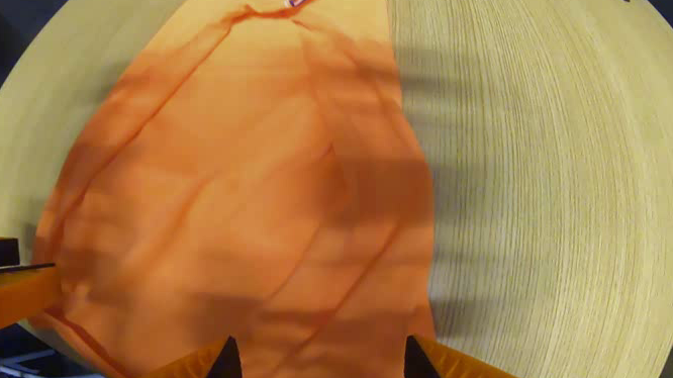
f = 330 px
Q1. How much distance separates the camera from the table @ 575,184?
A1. 16.9cm

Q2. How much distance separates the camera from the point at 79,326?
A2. 15.6cm

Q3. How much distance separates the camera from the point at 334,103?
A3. 19.6cm

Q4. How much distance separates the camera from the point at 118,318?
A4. 15.7cm

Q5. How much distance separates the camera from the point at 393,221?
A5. 17.1cm

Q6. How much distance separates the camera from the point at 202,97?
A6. 20.3cm

